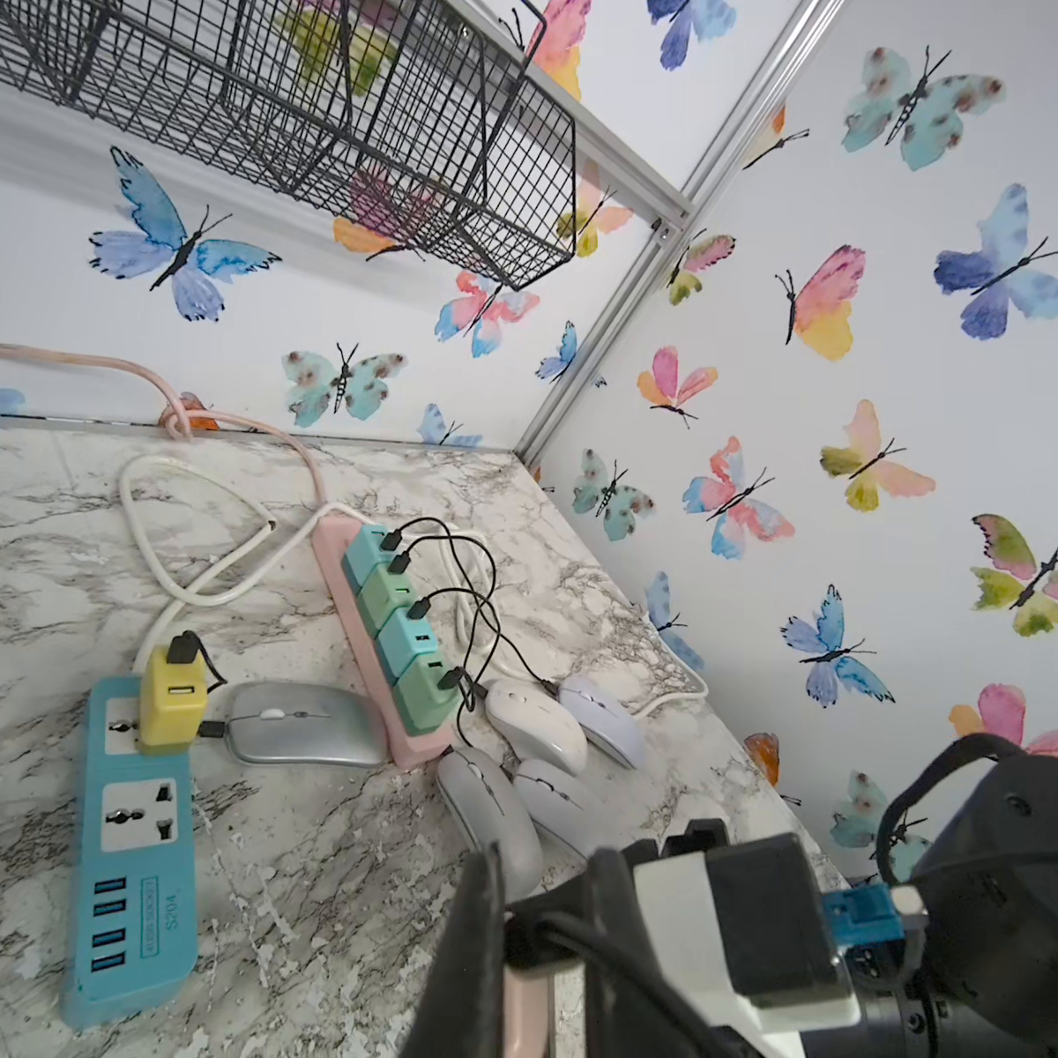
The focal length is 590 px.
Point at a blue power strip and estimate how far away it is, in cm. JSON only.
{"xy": [133, 879], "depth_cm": 29.2}
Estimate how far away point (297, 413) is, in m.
0.668
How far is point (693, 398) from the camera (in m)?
0.836
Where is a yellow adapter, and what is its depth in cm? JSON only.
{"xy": [175, 681], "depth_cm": 32.3}
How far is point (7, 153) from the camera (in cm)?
38.0
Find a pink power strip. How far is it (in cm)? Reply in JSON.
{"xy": [415, 751], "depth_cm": 44.2}
